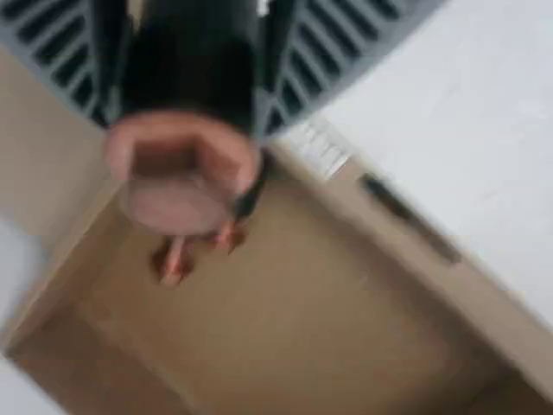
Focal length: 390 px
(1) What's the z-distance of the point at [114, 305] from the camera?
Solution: 28.4 centimeters
